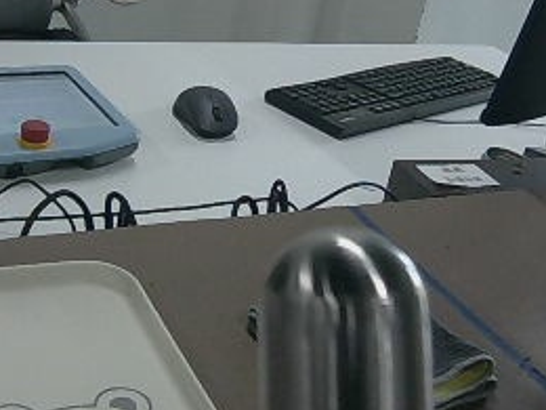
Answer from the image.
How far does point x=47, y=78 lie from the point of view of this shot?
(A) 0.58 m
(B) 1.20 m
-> B
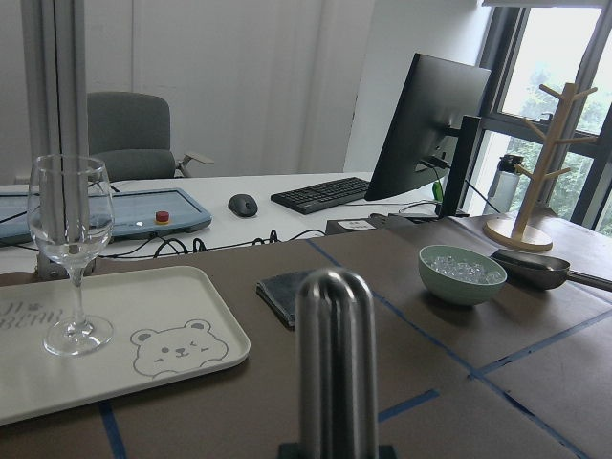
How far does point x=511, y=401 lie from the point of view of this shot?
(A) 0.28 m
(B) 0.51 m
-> B
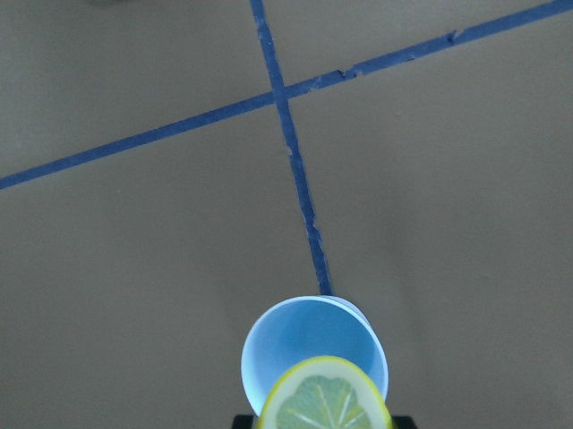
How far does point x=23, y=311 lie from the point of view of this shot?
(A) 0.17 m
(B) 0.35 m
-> B
